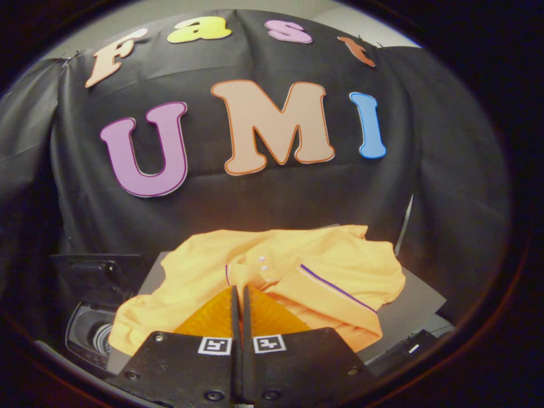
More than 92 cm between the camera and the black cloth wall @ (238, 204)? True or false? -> false
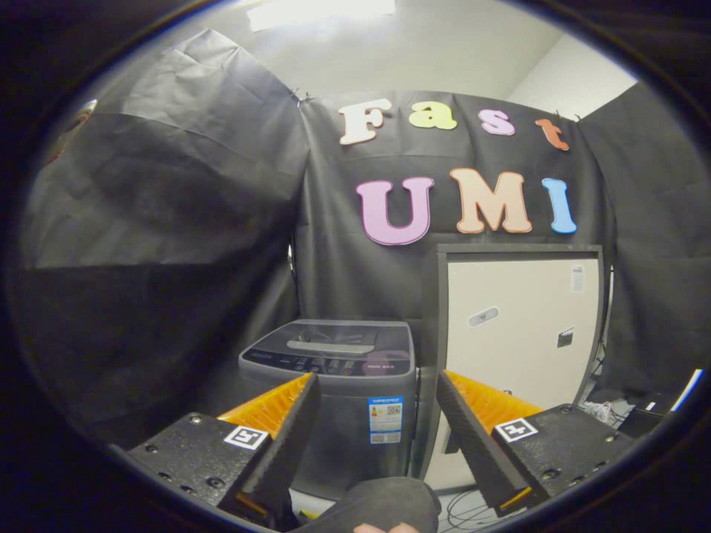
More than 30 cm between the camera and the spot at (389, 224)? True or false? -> true
